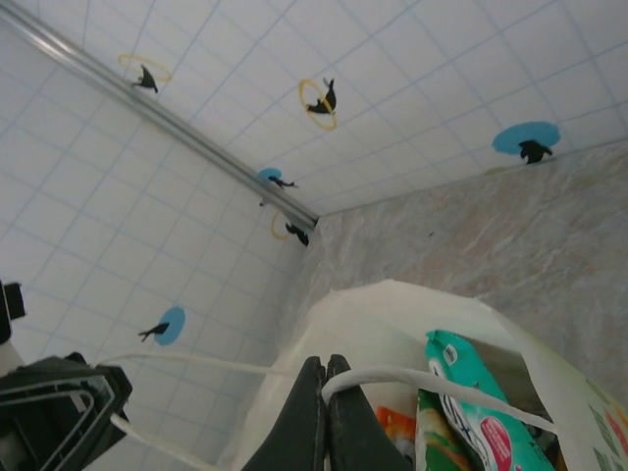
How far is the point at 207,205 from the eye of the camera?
0.868m

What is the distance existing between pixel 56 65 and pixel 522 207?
84.9 cm

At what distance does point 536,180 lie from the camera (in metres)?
0.520

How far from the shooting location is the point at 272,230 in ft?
3.147

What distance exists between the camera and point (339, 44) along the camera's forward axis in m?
0.513

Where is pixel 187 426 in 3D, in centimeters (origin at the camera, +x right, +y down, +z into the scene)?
(-27.0, 39.5, 79.1)

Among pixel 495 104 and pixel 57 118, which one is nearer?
pixel 495 104

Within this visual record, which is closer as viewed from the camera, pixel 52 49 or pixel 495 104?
pixel 495 104

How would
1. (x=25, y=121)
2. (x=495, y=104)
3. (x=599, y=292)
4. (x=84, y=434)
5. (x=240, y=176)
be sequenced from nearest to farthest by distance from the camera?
(x=84, y=434)
(x=599, y=292)
(x=495, y=104)
(x=25, y=121)
(x=240, y=176)

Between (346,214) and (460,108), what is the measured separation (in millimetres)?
382

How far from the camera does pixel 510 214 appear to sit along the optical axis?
20.64 inches

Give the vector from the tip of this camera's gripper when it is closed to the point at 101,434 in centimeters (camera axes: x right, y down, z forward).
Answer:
(-11.3, 6.7, 9.9)

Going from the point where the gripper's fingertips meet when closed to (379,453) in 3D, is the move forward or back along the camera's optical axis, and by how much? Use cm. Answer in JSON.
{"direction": "back", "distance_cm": 4.1}

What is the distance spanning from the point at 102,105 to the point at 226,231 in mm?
356

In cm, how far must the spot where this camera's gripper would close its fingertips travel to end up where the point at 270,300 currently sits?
85.6

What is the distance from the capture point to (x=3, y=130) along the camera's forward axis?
0.666 m

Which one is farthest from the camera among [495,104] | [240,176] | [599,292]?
[240,176]

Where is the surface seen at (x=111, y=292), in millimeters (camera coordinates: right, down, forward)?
(-399, 110, 738)

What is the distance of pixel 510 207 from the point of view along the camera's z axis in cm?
53.0

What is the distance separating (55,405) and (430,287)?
476 mm

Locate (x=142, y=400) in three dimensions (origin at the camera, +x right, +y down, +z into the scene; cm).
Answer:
(-34.4, 32.4, 74.9)

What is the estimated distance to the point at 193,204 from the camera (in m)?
0.850

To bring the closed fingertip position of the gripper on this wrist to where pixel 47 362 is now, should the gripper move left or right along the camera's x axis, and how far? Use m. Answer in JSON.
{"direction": "left", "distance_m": 0.155}

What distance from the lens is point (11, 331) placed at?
225 millimetres

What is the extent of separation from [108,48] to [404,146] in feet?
1.848

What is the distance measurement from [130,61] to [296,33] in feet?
1.220
